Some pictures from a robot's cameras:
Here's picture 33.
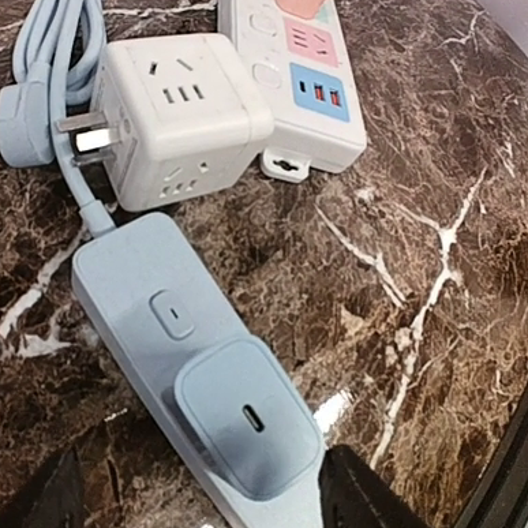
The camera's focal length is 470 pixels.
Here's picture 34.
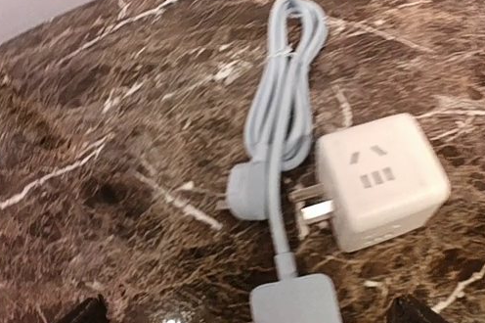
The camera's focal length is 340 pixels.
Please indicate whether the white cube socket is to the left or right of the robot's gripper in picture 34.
right
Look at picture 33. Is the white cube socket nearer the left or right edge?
left
